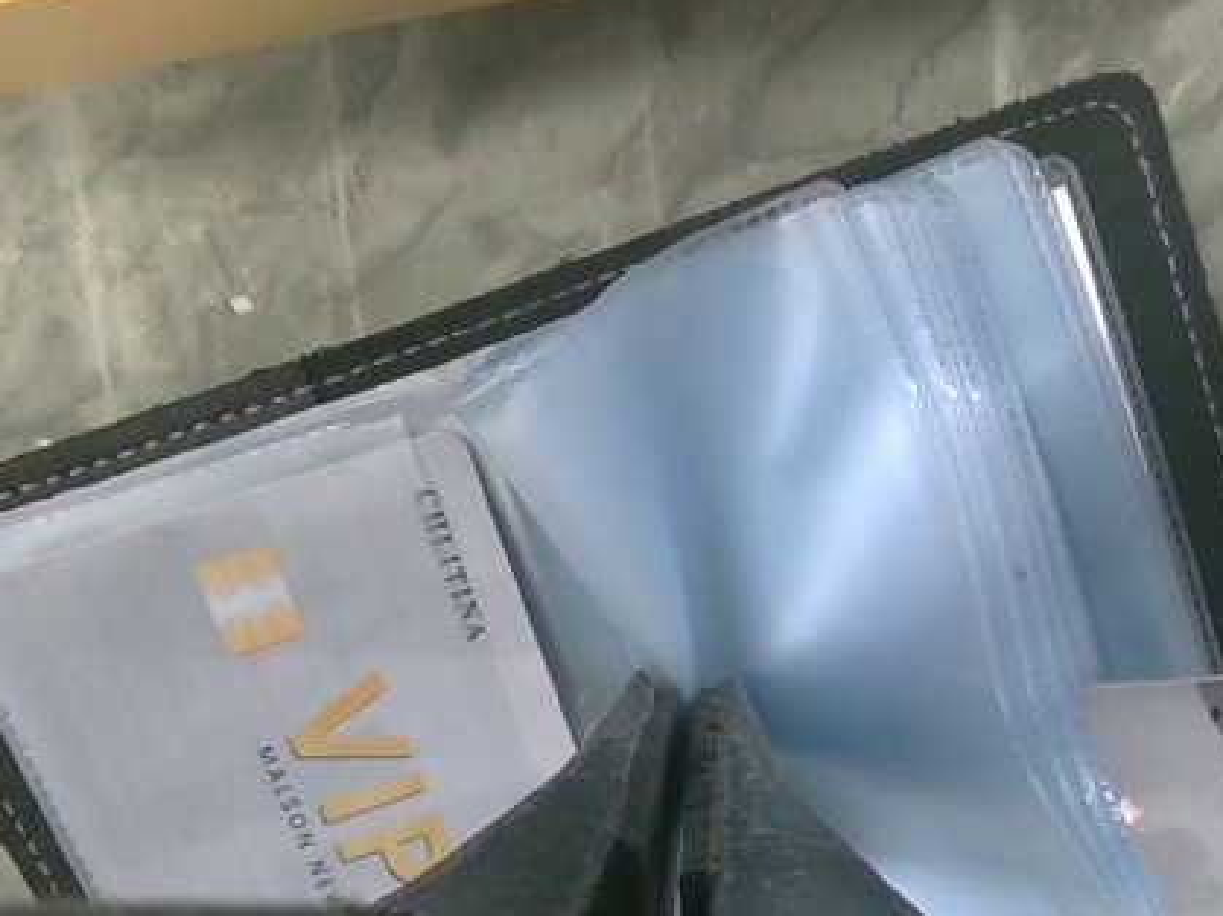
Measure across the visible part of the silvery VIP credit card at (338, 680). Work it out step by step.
Physical size ≈ 6.0 cm
Edges: (35, 787), (525, 615)
Size in the image = √((525 − 35)² + (787 − 615)²) = 519 px
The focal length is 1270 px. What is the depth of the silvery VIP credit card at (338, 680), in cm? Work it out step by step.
Depth = focal length × physical size / size in the image = 1270 × 6.0 / 519 = 14.7 cm
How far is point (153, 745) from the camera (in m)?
0.14
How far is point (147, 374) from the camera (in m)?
0.14
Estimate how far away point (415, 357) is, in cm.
14.1
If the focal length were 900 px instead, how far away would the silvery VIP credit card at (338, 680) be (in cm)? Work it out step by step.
Depth = focal length × physical size / size in the image = 900 × 6.0 / 519 = 10.4 cm
